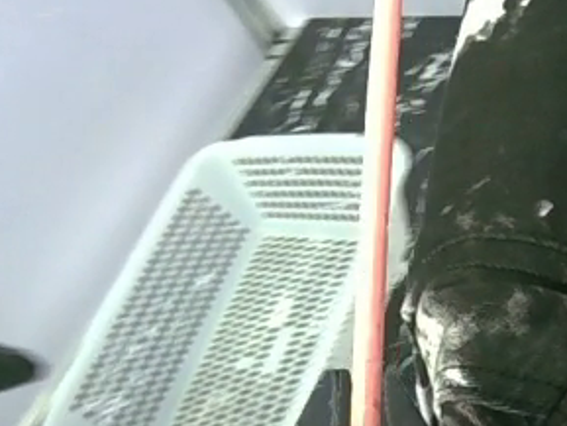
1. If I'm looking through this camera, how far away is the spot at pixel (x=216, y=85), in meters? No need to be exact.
1.08m.
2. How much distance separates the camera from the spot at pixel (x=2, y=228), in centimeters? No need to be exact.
90cm.
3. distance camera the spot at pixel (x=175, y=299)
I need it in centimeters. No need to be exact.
77cm.
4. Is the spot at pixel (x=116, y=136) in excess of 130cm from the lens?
No.
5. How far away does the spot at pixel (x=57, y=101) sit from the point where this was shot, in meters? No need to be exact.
0.93m.
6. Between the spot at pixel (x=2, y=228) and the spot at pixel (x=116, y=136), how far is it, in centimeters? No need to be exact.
18cm.
